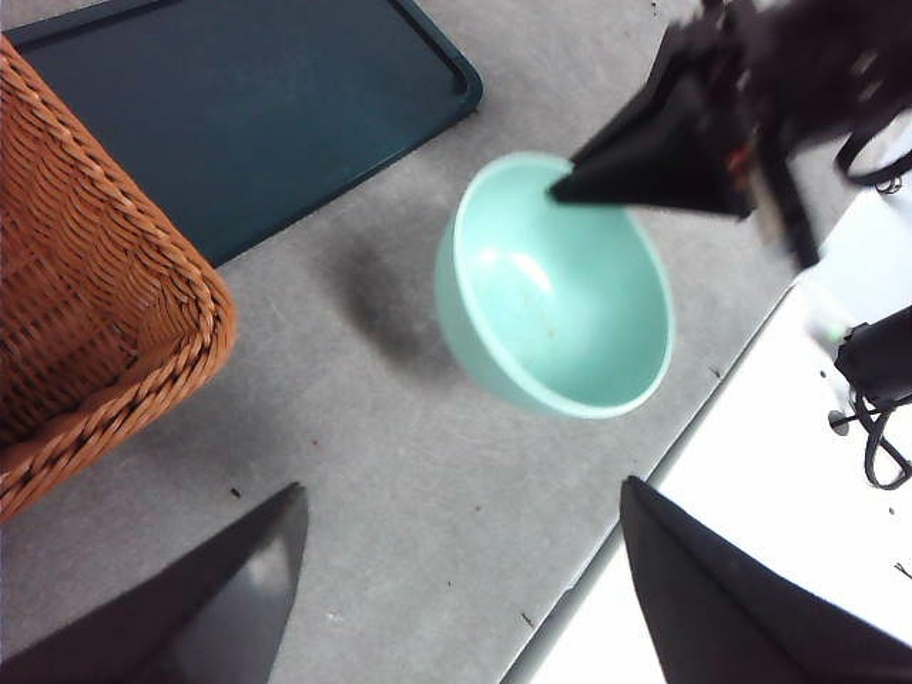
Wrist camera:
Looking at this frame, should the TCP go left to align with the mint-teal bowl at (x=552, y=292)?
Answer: No
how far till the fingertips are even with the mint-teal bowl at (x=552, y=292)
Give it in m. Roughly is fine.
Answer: Around 0.24 m
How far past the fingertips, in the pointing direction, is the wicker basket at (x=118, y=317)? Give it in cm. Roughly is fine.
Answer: Around 18 cm
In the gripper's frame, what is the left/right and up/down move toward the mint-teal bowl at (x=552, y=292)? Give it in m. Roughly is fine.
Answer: 0.05 m to the right, then 0.03 m down
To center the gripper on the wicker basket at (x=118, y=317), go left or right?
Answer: Left
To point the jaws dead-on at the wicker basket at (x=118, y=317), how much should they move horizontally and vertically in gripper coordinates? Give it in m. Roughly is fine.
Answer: 0.16 m to the left, then 0.02 m down
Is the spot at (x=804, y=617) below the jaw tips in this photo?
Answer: Yes
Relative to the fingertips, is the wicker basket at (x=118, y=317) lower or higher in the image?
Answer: Higher
